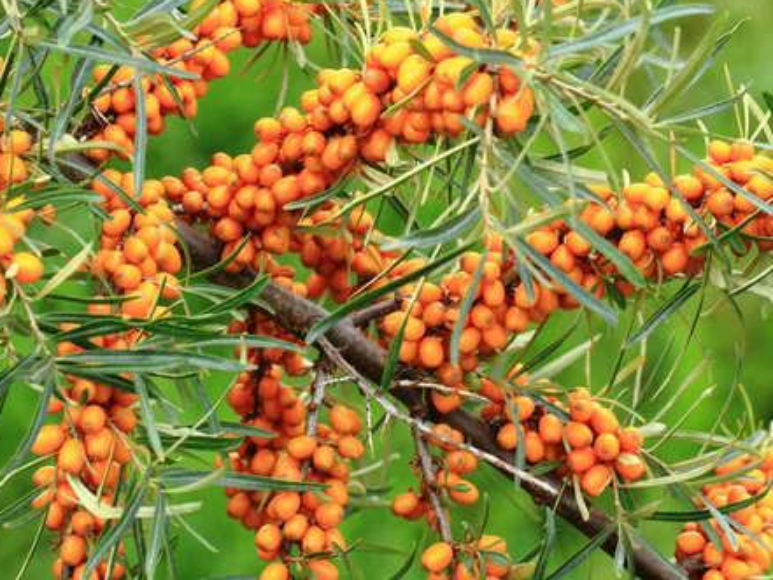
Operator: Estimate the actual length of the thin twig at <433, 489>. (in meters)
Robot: Approximately 0.034 meters.
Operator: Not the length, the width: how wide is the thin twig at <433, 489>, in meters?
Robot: Approximately 0.003 meters.
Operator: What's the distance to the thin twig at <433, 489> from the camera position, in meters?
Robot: Maybe 0.570 meters.
